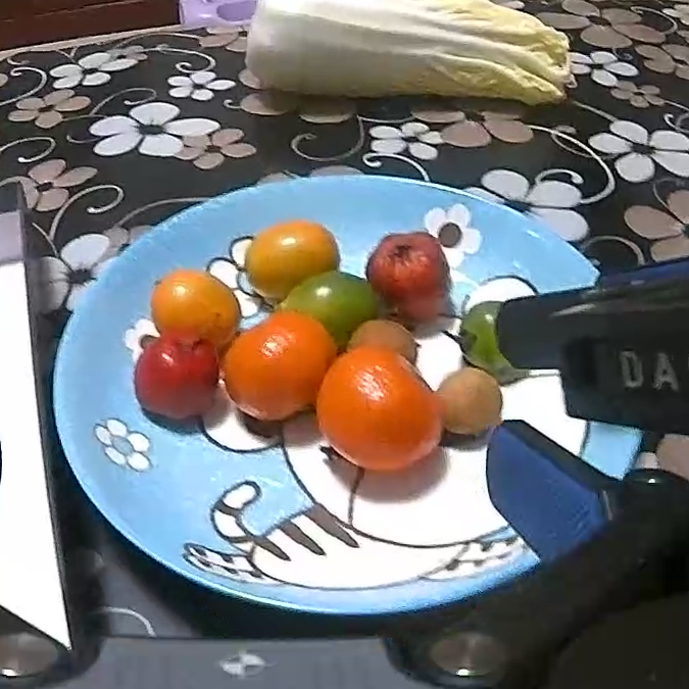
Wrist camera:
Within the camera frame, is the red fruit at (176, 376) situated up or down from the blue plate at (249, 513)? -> up
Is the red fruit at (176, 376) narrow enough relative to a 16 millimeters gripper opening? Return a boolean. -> false
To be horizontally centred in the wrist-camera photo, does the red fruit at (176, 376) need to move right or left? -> right
